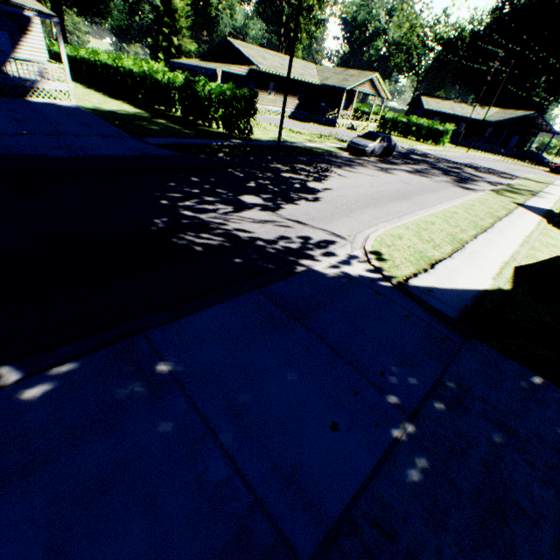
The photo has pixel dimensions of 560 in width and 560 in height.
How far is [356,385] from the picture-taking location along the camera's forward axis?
12.8ft

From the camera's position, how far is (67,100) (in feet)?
64.7

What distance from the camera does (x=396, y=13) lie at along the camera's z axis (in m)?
72.0

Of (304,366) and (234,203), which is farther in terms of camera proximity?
(234,203)

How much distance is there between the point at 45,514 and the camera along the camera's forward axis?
230cm

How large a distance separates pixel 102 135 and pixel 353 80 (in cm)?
3324

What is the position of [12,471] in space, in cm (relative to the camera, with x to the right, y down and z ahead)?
(-237, 170, 249)

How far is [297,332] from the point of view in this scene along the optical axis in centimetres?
450

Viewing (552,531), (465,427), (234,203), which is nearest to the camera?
(552,531)

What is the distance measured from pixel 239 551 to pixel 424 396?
2.96 m

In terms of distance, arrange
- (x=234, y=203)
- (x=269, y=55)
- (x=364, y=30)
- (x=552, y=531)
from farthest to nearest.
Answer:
(x=364, y=30) → (x=269, y=55) → (x=234, y=203) → (x=552, y=531)

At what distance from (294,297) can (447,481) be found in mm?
3325

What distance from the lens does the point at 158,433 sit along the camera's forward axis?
2939 millimetres

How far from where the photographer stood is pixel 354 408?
3623 mm

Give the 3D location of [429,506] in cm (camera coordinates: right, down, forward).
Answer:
(153, 232, 287)

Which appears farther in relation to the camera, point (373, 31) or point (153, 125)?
point (373, 31)

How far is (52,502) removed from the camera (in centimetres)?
236

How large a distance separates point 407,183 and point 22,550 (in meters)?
18.2

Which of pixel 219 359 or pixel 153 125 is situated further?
pixel 153 125

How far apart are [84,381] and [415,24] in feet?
251

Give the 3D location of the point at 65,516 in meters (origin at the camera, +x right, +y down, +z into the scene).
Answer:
(-1.77, 1.95, 2.31)

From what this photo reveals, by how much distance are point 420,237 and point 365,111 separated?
4756 centimetres

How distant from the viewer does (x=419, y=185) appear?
15.9 m
